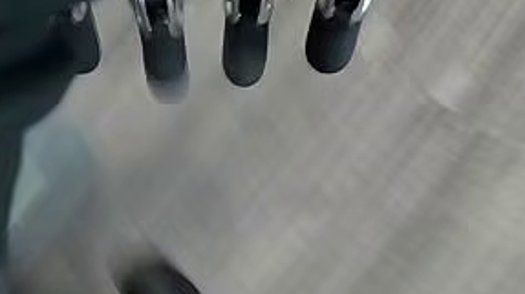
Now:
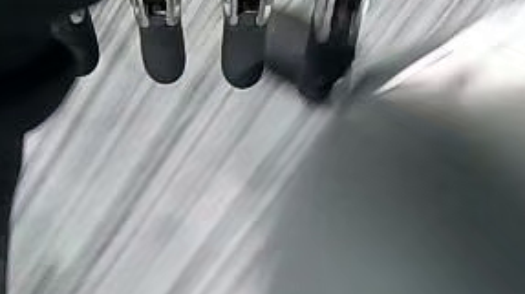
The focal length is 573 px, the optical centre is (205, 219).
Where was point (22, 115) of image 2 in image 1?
on the gripper
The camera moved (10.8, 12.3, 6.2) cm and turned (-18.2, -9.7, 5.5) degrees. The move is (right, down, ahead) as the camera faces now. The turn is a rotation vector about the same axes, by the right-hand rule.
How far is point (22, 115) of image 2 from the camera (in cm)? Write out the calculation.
Same point in image 1: it moves with the camera, so can't triangulate
Depth by eye ≈ 6.6 cm
